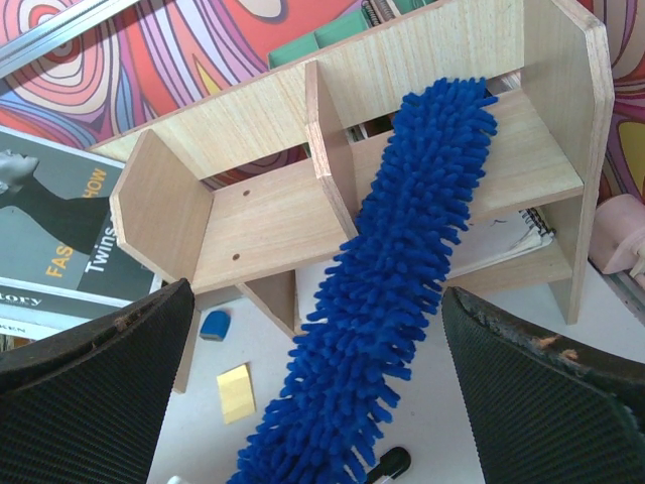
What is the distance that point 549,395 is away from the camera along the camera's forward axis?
0.266 ft

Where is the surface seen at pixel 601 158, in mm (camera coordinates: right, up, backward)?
(204, 64, -288)

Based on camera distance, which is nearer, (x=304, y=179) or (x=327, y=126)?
(x=327, y=126)

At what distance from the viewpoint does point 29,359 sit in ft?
0.243

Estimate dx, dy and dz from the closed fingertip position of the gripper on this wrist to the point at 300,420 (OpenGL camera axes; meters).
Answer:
(-0.013, -0.106, -0.131)

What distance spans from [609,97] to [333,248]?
22.9cm

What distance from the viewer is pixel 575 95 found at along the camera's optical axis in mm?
280

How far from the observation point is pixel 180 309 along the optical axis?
0.138 metres

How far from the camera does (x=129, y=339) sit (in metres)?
0.101

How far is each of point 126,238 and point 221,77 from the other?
0.430 m

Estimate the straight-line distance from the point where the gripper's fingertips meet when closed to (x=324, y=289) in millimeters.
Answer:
178

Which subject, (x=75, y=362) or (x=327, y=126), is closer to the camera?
(x=75, y=362)

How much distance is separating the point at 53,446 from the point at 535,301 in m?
0.559

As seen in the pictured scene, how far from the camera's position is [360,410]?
0.272m

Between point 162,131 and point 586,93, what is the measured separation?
379 millimetres

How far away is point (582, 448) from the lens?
71 mm

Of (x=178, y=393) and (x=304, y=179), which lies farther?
(x=178, y=393)

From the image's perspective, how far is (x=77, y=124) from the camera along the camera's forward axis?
2.244ft

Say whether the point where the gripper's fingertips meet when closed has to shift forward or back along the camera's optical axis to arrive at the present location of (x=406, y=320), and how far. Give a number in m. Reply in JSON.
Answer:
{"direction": "forward", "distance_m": 0.143}

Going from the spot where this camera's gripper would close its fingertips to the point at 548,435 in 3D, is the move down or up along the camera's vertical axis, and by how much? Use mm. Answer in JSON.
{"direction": "down", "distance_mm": 21}

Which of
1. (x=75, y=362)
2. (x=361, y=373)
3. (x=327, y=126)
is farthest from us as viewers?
(x=327, y=126)

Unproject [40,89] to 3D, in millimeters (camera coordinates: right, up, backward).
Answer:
(-448, 251, -631)

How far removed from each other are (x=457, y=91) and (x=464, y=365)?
301 mm

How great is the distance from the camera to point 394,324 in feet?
0.960

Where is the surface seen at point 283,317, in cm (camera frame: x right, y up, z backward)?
(-4.4, -8.3, -47.0)

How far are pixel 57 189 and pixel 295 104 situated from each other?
25.2cm

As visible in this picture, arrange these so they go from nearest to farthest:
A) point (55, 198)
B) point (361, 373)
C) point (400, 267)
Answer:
1. point (361, 373)
2. point (400, 267)
3. point (55, 198)
